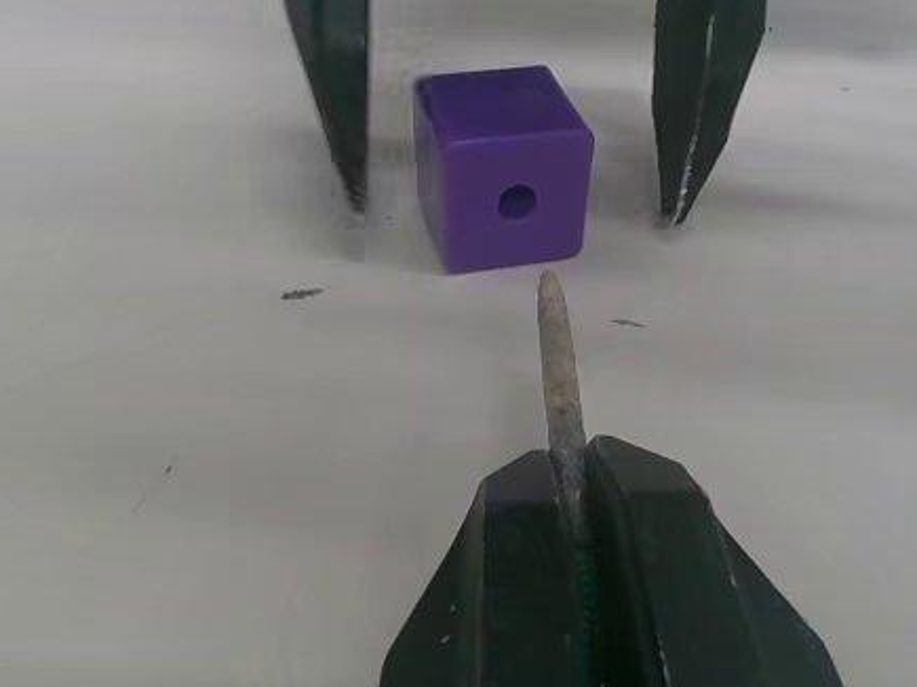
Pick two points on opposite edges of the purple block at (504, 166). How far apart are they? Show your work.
Real size ≈ 4.0 cm
Opposite edges: (497, 70), (512, 266)
Apparent size = sqrt((512 - 497)^2 + (266 - 70)^2) = 197 px
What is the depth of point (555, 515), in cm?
7.6
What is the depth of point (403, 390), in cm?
14.1
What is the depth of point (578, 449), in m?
0.100
